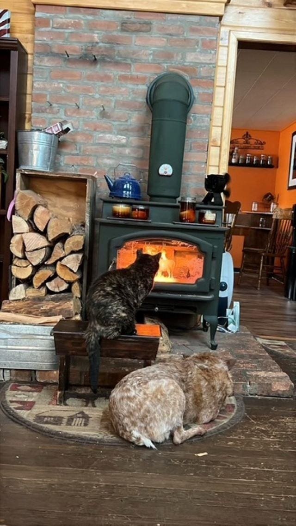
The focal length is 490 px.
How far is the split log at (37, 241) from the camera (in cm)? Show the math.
Edges: (23, 243), (50, 243)
Physical span ~ 17.2 cm
Span in the image = 50 - 23 = 27 px
Depth = focal length * physical span / span in the image = 490 * 17.2 / 27 = 312.1 cm
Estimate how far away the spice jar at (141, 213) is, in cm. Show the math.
Edges: (131, 212), (148, 212)
Physical span ~ 10.9 cm
Span in the image = 148 - 131 = 17 px
Depth = focal length * physical span / span in the image = 490 * 10.9 / 17 = 314.2 cm
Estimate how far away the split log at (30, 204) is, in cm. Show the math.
Edges: (17, 215), (39, 195)
Physical span ~ 20.0 cm
Span in the image = sqrt((39 - 17)**2 + (215 - 195)**2) = 30 px
Depth = focal length * physical span / span in the image = 490 * 20.0 / 30 = 326.7 cm
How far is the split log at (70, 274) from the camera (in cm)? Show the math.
Edges: (56, 266), (80, 277)
Physical span ~ 17.9 cm
Span in the image = sqrt((80 - 56)**2 + (277 - 266)**2) = 26 px
Depth = focal length * physical span / span in the image = 490 * 17.9 / 26 = 337.3 cm
